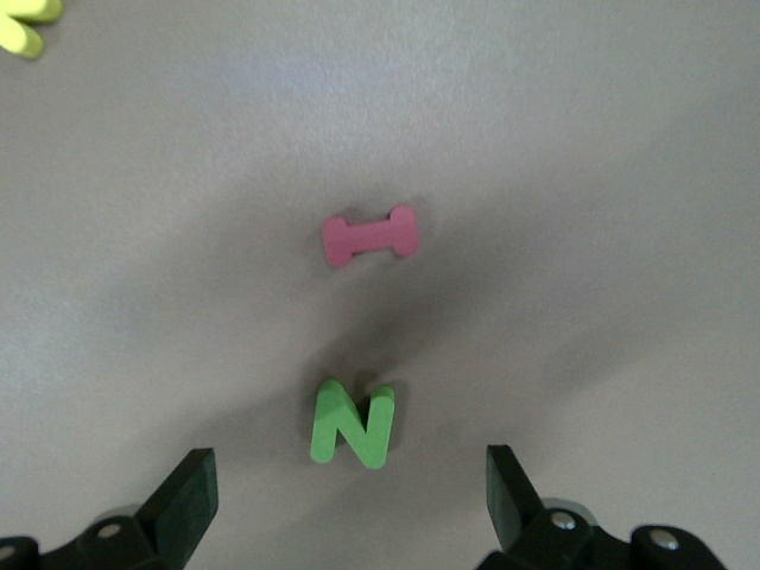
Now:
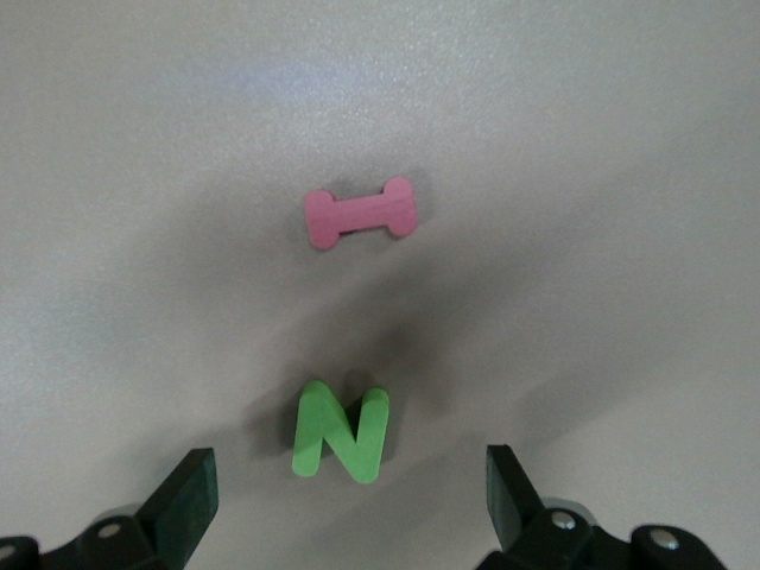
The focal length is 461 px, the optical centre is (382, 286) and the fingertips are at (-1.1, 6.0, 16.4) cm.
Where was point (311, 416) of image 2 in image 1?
[327, 410]
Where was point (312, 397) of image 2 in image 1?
[328, 394]
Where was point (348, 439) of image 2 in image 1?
[359, 430]
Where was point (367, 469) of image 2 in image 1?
[376, 456]
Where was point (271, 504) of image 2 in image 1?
[290, 486]
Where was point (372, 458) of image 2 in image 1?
[380, 447]
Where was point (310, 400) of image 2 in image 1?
[326, 397]
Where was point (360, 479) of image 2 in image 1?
[369, 464]
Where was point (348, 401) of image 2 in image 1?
[359, 397]
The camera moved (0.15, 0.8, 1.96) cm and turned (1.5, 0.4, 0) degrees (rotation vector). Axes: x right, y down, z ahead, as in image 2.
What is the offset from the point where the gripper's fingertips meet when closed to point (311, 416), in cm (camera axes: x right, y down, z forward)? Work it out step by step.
Same point in image 1: (327, 410)
Lens distortion: small
With the camera's turn undone = (327, 410) rotated by (-1.5, -0.4, 0) degrees = (323, 423)
Parallax in x = 323 - 311 = 12 px
Pixels from centre = 323 - 382 = -59 px
Depth = (focal length × move right - pixels from centre × move ahead) / parallax = (461 × 0.15 - (-59) × 1.96) / 12 = (69.15 - (-115.64)) / 12 = 184.79 / 12 = 15.4 cm
Right of the camera = (x - centre x) × depth / focal length = (311 - 382) × 15.4 / 461 = -2.4 cm
Down from the camera = (y - centre y) × depth / focal length = (416 - 286) × 15.4 / 461 = 4.3 cm
Offset = (right, down, depth) - fingertips = (-2.4, 4.3, 15.4) - (-1.1, 6.0, 16.4) = (-1.3, -1.7, -1.0) cm
Between the fingers? maybe
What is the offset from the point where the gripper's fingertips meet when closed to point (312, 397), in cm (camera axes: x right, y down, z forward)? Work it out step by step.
Same point in image 1: (328, 394)
Lens distortion: small
With the camera's turn undone = (328, 394) rotated by (-1.5, -0.4, 0) degrees = (324, 407)
Parallax in x = 324 - 312 = 12 px
Pixels from centre = 324 - 382 = -58 px
Depth = (focal length × move right - pixels from centre × move ahead) / parallax = (461 × 0.15 - (-58) × 1.96) / 12 = (69.15 - (-113.68)) / 12 = 182.83 / 12 = 15.2 cm
Right of the camera = (x - centre x) × depth / focal length = (312 - 382) × 15.2 / 461 = -2.3 cm
Down from the camera = (y - centre y) × depth / focal length = (397 - 286) × 15.2 / 461 = 3.7 cm
Offset = (right, down, depth) - fingertips = (-2.3, 3.7, 15.2) - (-1.1, 6.0, 16.4) = (-1.2, -2.3, -1.2) cm
Between the fingers? no
